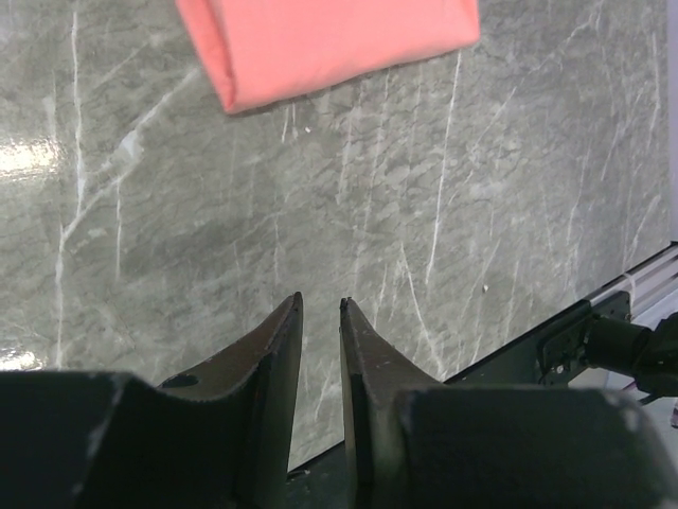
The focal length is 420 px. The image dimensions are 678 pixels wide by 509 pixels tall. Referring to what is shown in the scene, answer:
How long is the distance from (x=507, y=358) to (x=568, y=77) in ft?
1.060

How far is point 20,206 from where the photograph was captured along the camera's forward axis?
224 millimetres

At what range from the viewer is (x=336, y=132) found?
1.047 ft

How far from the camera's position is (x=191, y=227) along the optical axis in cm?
27.1

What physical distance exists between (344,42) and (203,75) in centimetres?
10.0

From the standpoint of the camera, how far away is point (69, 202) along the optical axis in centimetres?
23.5

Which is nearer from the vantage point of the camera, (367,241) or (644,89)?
(367,241)

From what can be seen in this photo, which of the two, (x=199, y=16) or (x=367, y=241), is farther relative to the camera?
(x=367, y=241)

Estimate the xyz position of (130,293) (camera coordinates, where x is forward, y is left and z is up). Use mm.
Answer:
(256, 128, -22)

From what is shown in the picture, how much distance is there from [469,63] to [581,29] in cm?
19.3

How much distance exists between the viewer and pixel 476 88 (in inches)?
15.41

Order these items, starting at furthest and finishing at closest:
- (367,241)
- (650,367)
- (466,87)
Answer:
(650,367) → (466,87) → (367,241)

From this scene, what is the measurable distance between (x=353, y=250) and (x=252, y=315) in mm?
96

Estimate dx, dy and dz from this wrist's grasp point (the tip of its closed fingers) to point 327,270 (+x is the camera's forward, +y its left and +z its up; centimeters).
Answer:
(17.8, 0.2, 0.7)

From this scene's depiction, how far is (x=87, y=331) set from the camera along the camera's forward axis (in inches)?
9.69

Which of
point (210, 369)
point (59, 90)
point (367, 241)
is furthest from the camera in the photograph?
point (367, 241)

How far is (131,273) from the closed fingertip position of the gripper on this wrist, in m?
0.161

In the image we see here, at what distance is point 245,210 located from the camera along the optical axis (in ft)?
0.946

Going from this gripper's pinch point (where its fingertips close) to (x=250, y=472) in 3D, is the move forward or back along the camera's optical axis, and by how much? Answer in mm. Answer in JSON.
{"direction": "back", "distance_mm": 85}

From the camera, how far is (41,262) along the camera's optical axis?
0.231 m

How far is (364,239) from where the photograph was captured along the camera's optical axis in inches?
13.49

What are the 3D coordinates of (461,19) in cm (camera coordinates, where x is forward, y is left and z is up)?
(34.5, -10.4, 19.9)

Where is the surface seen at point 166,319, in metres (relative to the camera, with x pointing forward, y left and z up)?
(0.269, 0.111, -0.041)

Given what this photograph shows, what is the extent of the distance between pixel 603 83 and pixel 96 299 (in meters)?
0.585

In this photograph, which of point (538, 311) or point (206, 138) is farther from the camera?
point (538, 311)

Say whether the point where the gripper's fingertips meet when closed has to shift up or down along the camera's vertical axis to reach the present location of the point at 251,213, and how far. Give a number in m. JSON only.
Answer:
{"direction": "up", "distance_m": 0.048}

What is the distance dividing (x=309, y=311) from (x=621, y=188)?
1.571 ft
